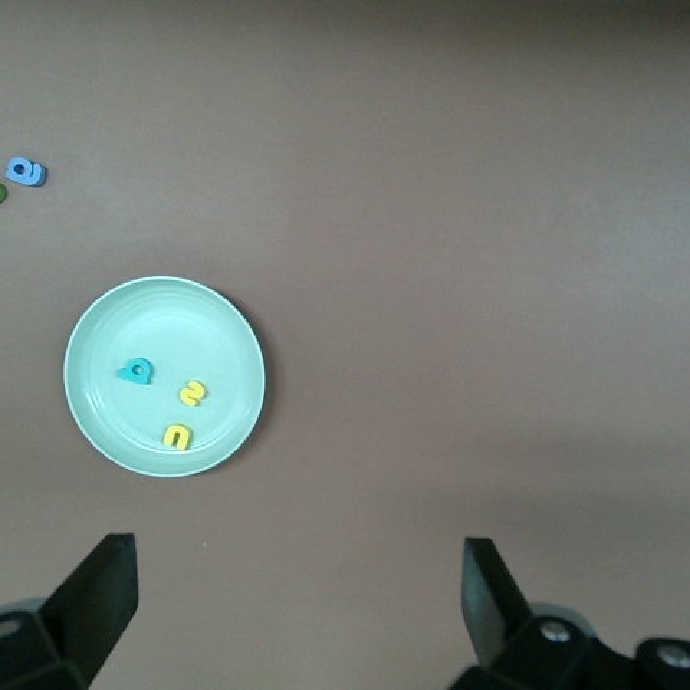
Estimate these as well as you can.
1. How wide must the gripper open to fit around the blue plate at (176, 324) (mm)?
198 millimetres
